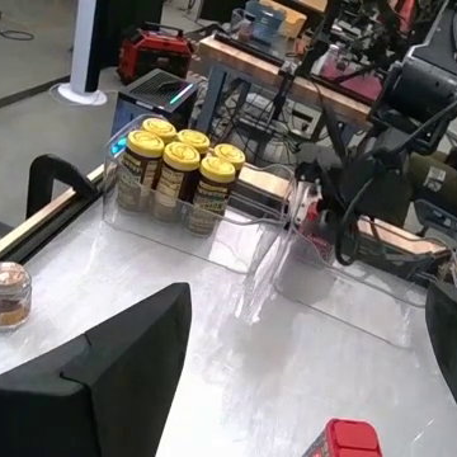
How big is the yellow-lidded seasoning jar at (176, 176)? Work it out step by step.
True span: about 11.3 cm
Endpoints: (166, 221), (184, 143)
Span in pixels = sqrt((184 - 166)^2 + (221 - 143)^2) = 80 px
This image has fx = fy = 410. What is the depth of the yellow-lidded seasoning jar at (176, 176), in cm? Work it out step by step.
Depth = focal length * true span / span in pixels = 410 * 11.3 / 80 = 57.9 cm
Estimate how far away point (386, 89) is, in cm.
43.1
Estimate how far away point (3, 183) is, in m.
1.822
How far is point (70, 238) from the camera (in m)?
0.517
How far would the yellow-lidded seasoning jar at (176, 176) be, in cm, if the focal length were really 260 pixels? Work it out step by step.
Depth = focal length * true span / span in pixels = 260 * 11.3 / 80 = 36.7 cm
